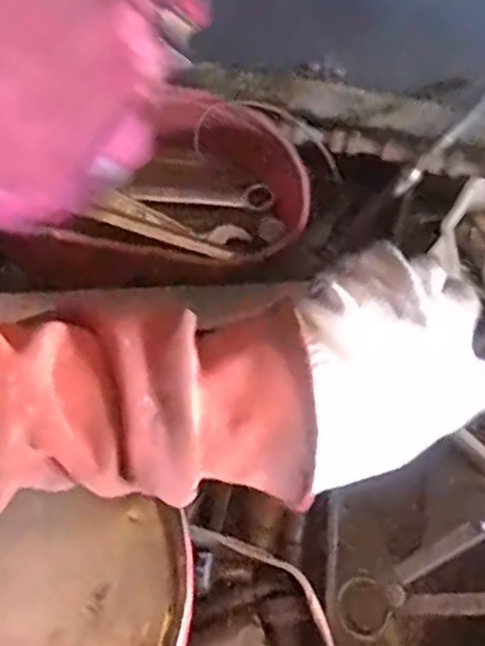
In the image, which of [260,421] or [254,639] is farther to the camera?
[254,639]

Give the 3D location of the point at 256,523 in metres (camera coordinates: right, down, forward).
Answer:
(0.008, 0.104, 0.379)

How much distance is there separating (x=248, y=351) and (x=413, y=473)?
16.1 cm

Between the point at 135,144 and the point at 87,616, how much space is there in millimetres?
248

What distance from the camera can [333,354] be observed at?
315 mm

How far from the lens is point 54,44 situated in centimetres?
32.9

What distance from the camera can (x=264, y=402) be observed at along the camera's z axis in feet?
0.983

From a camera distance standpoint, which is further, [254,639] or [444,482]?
[444,482]

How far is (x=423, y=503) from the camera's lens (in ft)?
1.334

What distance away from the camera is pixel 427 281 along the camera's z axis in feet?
1.125

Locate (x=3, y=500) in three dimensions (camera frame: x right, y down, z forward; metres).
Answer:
(-0.092, 0.068, 0.286)

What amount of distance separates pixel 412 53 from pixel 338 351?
0.180m

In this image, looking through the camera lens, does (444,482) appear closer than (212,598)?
No

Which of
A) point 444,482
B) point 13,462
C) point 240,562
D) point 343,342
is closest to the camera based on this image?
point 13,462

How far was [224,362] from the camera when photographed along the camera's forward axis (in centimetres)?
30.6

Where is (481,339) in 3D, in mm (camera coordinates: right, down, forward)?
(145, 10, 423)

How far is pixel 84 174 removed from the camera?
39.6cm

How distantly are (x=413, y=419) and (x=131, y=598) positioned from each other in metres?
0.146

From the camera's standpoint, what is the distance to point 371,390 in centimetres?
31.8

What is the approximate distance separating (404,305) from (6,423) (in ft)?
0.577

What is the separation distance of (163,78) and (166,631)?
282mm

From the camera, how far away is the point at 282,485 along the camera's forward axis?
309 millimetres

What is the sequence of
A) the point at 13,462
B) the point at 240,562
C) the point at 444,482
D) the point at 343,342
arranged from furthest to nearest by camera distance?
the point at 444,482
the point at 240,562
the point at 343,342
the point at 13,462
